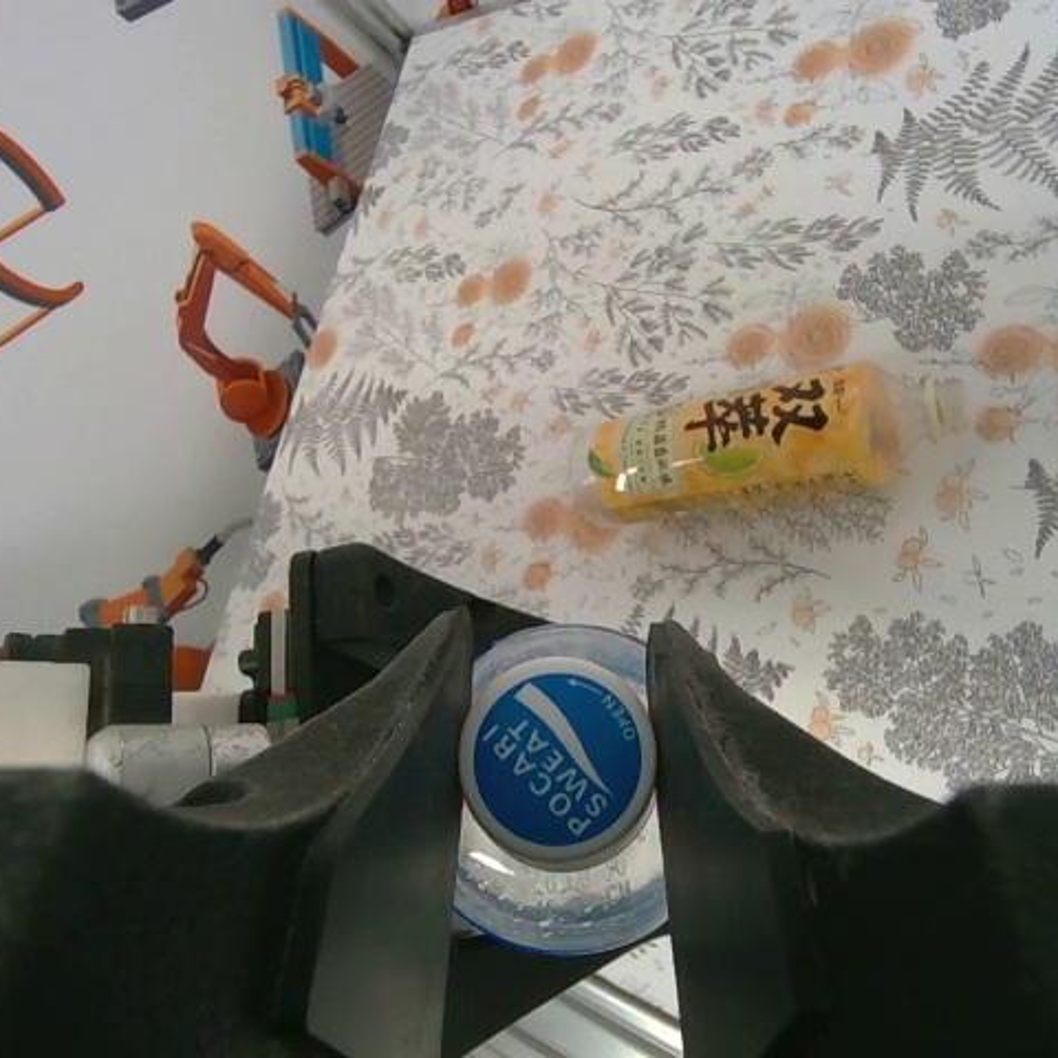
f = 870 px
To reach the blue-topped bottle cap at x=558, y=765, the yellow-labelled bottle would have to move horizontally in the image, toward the left.
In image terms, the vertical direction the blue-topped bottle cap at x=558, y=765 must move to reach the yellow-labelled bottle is up.
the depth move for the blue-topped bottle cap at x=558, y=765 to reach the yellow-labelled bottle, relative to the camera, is farther
